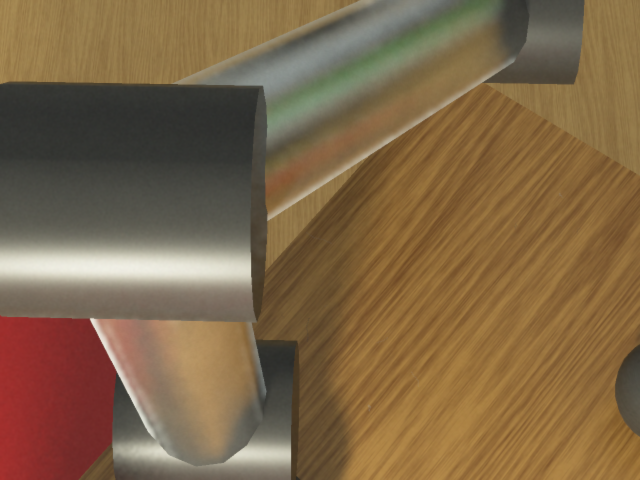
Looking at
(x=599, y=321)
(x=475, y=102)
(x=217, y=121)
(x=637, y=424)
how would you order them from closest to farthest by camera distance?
(x=217, y=121) → (x=637, y=424) → (x=599, y=321) → (x=475, y=102)

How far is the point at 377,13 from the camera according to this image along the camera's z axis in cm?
56.5

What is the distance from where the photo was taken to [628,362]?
81.4 cm

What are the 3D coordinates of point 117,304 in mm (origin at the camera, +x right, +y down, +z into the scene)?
(-53, 17, 431)

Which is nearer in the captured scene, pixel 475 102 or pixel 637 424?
pixel 637 424

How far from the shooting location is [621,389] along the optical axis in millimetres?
813

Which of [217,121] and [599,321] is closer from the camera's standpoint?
[217,121]

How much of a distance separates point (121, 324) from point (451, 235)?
0.447 m

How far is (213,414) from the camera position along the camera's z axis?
57.5 centimetres

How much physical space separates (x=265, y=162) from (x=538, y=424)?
1.374 feet

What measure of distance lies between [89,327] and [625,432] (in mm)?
288

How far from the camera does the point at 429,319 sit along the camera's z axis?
87.6cm

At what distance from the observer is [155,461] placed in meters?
0.641

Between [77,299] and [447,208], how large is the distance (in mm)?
501

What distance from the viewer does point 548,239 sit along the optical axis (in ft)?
2.950

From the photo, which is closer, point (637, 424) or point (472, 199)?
point (637, 424)

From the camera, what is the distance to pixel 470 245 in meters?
0.898

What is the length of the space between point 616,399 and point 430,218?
15.3cm

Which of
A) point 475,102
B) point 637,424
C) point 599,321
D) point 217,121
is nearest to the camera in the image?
point 217,121

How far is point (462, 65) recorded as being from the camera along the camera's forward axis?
0.597m

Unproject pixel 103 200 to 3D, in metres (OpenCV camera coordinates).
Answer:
(-0.055, -0.010, 0.415)

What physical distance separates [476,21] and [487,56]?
1.6cm

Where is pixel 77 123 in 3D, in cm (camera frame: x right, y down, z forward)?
(-6.3, -3.0, 42.2)
